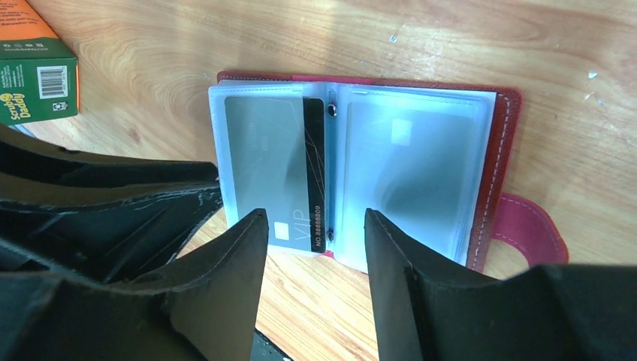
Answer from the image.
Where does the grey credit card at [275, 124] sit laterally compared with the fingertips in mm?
left: 14 mm
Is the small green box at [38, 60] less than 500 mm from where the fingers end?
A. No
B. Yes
B
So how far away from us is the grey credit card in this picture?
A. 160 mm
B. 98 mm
A
